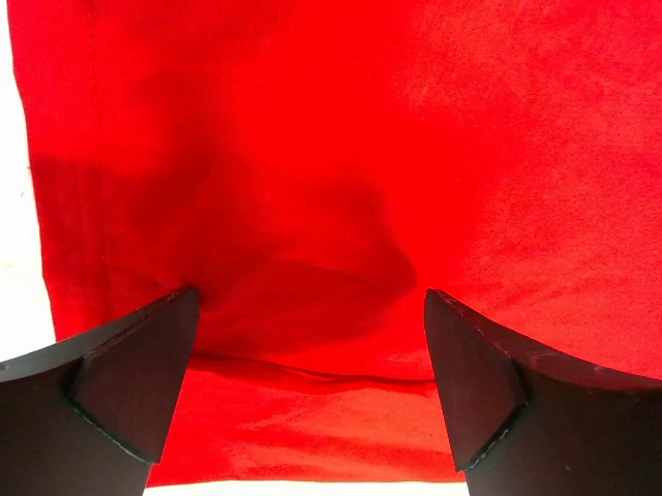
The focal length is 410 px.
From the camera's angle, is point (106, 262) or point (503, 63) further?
point (106, 262)

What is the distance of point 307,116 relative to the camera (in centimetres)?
11.5

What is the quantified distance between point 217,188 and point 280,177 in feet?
0.065

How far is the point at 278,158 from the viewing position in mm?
122

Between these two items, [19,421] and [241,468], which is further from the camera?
[241,468]

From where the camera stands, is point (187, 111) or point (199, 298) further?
point (199, 298)

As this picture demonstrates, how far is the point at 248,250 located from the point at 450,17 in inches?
3.63

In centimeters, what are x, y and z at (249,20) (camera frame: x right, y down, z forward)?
(-1.8, -5.7, 9.9)

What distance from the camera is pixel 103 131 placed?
0.363 ft

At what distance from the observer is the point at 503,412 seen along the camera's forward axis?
8.3cm

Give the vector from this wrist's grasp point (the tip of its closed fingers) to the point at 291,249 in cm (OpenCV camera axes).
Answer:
(-0.6, -1.8, -0.5)

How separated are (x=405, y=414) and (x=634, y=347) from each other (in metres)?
0.127

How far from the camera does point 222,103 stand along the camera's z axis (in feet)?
0.361

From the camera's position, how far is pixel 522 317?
0.608ft

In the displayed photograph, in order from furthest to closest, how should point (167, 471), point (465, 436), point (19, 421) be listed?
point (167, 471), point (465, 436), point (19, 421)

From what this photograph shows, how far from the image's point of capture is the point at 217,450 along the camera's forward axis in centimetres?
21.4

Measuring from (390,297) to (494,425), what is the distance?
0.081 m

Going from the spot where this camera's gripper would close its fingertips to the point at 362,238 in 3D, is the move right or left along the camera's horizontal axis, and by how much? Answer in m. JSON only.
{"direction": "right", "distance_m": 0.019}

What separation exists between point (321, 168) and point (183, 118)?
0.042m

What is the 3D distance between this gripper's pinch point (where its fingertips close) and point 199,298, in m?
0.041

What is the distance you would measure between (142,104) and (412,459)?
9.37 inches

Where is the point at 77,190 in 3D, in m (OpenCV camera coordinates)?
(-0.073, -0.018, 0.120)

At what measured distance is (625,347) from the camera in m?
0.213

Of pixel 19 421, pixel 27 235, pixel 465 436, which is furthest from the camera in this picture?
pixel 27 235

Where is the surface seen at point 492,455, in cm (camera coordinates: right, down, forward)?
(3.7, 4.5, 8.8)

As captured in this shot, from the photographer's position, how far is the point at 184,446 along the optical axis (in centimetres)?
20.7

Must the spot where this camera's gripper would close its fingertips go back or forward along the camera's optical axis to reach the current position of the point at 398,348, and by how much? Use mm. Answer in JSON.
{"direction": "forward", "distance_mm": 38}
